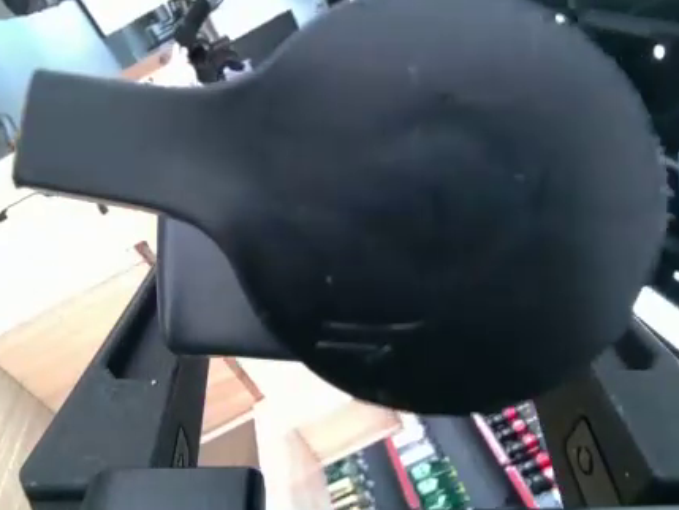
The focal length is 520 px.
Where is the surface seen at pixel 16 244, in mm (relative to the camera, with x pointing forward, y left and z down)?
(789, 511, -16)

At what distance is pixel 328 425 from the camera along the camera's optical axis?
0.834 metres

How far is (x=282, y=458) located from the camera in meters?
0.729

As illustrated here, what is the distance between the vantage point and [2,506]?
548mm

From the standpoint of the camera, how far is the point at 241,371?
731mm

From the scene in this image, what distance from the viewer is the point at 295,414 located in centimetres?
81.4

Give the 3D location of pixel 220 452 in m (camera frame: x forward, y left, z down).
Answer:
(0.778, 0.180, 0.297)

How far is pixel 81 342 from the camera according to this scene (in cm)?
66.2

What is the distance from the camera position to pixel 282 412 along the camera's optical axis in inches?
31.99

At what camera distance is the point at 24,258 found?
71.3 centimetres

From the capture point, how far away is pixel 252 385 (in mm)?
757
